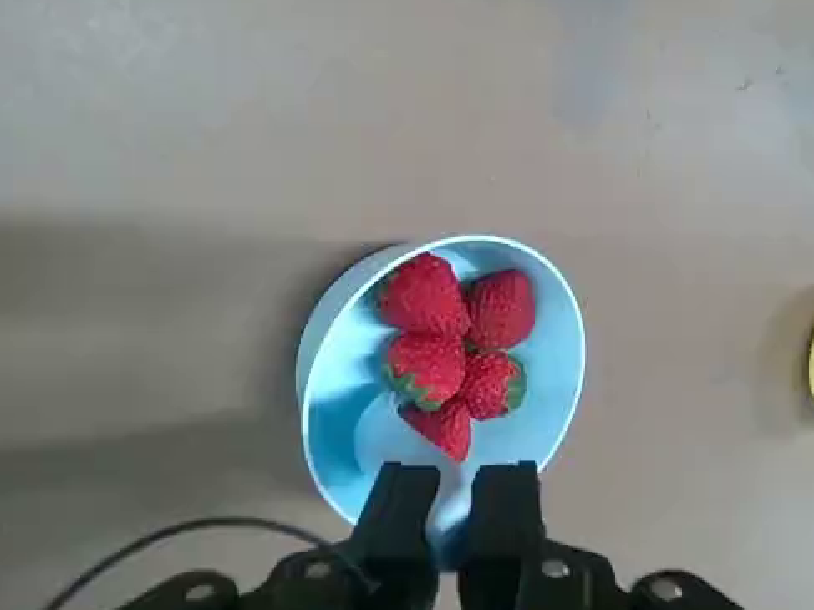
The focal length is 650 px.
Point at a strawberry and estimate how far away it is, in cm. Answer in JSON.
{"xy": [418, 296], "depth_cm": 23.3}
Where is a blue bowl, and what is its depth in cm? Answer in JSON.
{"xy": [348, 383], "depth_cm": 24.8}
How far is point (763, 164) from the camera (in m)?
0.40
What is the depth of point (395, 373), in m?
0.24
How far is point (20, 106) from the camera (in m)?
0.19
